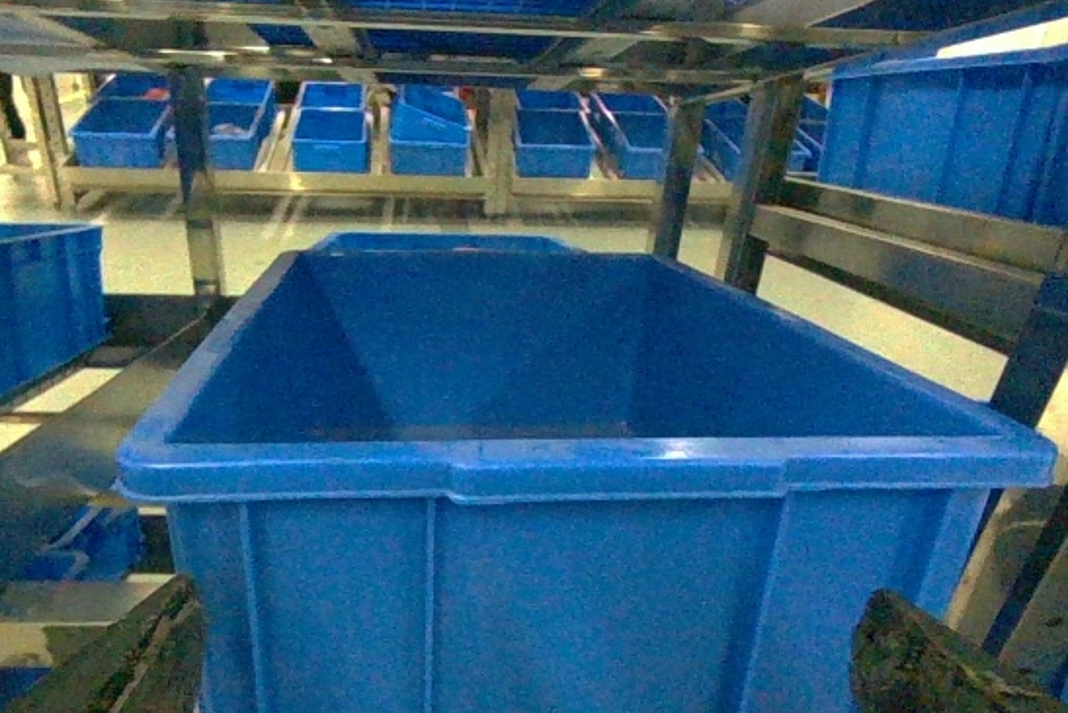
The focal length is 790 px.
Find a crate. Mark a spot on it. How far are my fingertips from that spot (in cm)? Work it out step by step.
Where the fingertips would meet: at (527, 606), depth ≈ 10.1 cm
Crate: at (496, 501), depth ≈ 27.1 cm
Forward = object depth - fingertip depth = 27.1 - 10.1 = 17.0 cm
Right of the fingertips ≈ 0.5 cm
Down from the fingertips ≈ 0.2 cm
Straight-line distance = √(forward² + right² + down²) = √(17.0² + 0.5² + 0.2²) = 17.0 cm
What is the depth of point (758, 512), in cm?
29.4
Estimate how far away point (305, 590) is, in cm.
29.3
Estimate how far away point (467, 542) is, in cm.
28.9
